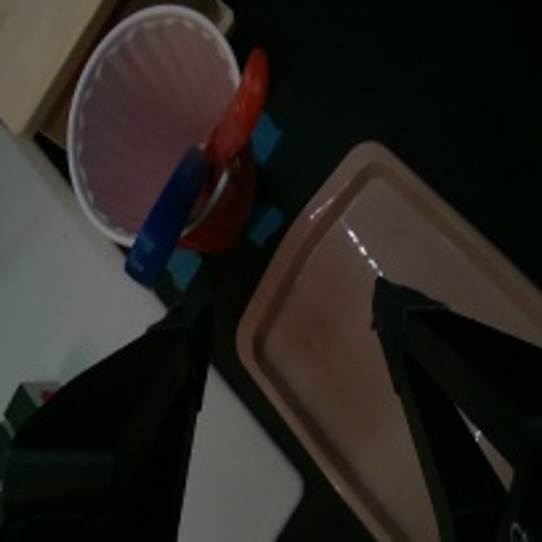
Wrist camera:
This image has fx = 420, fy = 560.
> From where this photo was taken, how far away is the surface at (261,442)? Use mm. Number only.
279
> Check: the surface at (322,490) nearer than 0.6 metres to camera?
yes
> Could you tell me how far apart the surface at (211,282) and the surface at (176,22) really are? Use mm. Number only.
136
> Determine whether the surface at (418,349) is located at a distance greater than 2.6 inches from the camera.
yes
